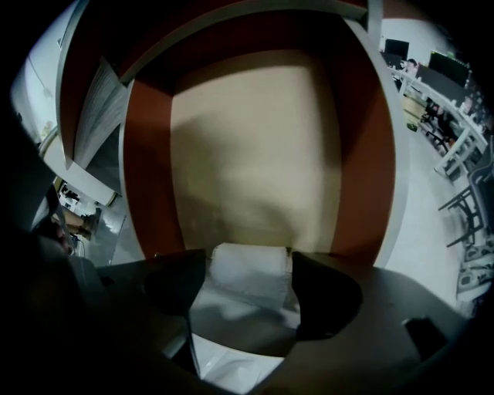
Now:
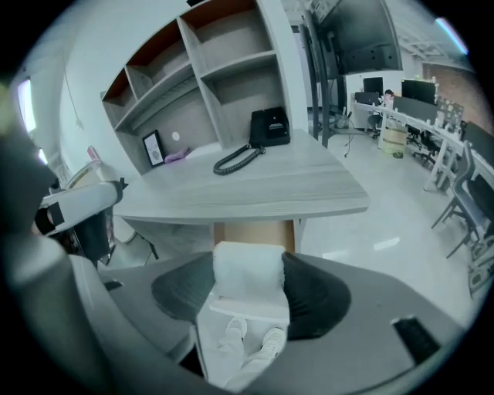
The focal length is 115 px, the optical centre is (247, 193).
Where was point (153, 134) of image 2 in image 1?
out of view
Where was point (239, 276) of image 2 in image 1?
moved
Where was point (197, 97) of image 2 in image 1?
out of view
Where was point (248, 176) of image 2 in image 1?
out of view
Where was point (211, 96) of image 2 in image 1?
out of view
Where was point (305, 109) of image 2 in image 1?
out of view
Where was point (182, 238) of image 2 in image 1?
hidden
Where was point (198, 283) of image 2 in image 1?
on the gripper
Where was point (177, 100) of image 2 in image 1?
out of view
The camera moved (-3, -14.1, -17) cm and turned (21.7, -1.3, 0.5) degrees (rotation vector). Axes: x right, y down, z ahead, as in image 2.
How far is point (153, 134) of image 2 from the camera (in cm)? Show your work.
Match in image 1: out of view, so can't triangulate
Depth ~ 52.9 cm
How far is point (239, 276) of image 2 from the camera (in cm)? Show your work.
Match in image 1: it moved, so can't triangulate
Depth ~ 9.8 cm
